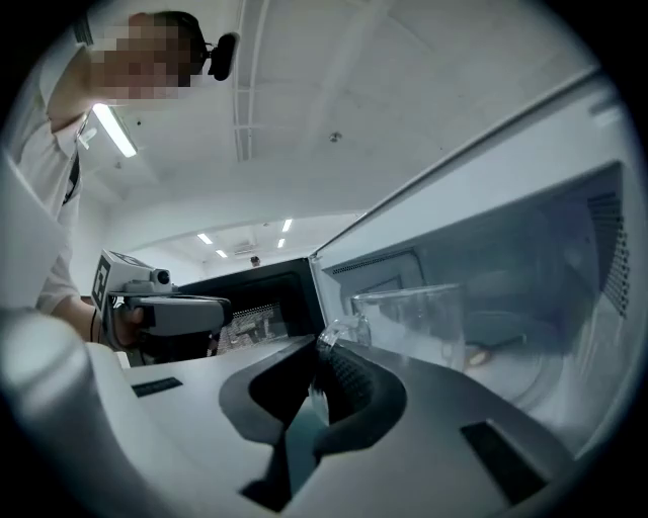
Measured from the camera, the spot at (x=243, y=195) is 2.389 m away.
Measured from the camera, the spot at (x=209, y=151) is 1.966 m away.
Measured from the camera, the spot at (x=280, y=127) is 2.095 m away.
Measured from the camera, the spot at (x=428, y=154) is 3.168 m away.
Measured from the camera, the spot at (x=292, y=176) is 2.717 m away.
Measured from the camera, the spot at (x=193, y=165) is 2.071 m away.
